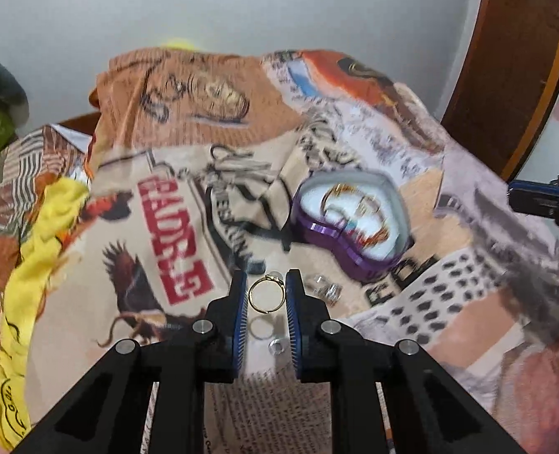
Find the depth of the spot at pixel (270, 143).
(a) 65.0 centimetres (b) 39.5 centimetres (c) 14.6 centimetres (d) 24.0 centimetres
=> b
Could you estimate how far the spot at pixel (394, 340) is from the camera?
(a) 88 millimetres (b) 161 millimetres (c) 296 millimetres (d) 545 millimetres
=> b
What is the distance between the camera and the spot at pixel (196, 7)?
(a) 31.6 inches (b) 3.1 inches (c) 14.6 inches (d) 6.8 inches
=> a
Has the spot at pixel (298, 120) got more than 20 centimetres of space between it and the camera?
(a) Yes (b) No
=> a
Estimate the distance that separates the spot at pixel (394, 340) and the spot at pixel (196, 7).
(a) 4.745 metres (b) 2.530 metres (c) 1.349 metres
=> c
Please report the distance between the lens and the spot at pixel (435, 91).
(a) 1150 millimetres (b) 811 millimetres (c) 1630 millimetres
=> c
